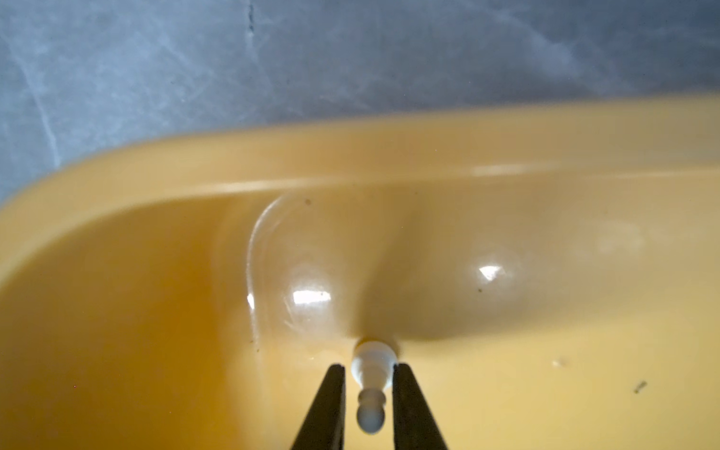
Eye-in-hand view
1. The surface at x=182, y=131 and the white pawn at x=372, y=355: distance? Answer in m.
0.088 meters
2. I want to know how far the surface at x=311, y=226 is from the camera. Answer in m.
0.098 meters
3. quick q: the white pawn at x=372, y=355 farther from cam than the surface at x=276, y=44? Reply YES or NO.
YES
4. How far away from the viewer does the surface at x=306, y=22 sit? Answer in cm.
8.3 centimeters
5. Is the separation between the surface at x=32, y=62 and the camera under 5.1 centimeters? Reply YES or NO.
NO
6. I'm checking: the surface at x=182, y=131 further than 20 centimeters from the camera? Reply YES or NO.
NO
